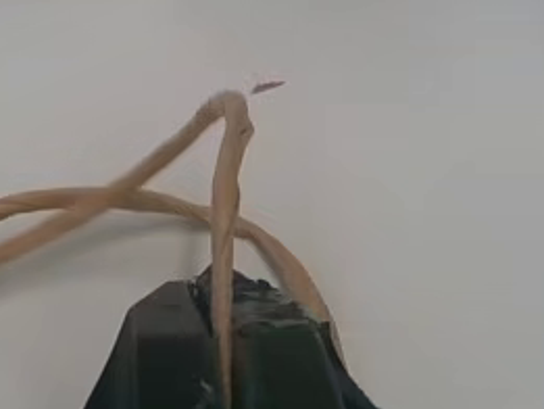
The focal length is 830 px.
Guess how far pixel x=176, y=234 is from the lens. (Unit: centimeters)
13.4 centimeters
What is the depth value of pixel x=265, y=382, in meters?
0.069 meters
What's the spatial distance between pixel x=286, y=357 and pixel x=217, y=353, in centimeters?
0.6 centimeters
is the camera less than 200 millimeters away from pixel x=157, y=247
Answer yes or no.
yes
